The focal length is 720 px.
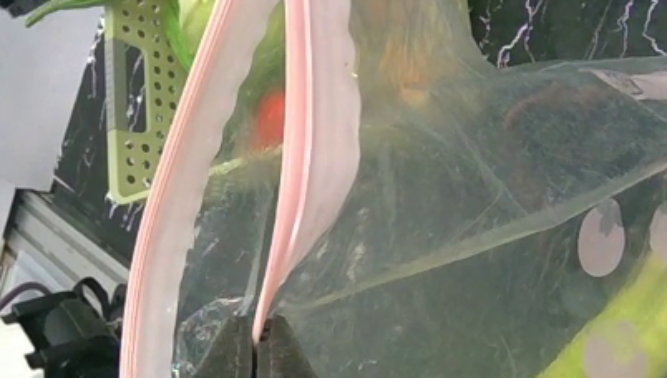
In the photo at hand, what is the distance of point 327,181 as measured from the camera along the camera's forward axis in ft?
0.445

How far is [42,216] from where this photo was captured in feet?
2.550

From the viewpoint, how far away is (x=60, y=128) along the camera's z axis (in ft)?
2.644

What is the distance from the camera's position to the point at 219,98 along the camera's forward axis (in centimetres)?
16.5

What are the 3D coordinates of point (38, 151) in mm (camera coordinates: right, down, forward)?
(-336, -42, 794)

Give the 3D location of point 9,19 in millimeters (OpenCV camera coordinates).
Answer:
(-333, -174, 718)

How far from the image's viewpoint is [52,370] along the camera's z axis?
47.7 cm

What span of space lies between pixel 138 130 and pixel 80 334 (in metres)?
0.203

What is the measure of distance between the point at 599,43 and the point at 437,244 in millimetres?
293

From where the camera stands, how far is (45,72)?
76.7cm

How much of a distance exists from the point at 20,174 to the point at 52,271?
0.399ft

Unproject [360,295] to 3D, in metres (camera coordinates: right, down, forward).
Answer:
(0.006, 0.025, 0.169)

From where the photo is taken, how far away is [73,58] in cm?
78.5

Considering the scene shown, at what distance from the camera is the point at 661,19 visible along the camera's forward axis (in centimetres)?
41.8

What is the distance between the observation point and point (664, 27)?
0.417 m
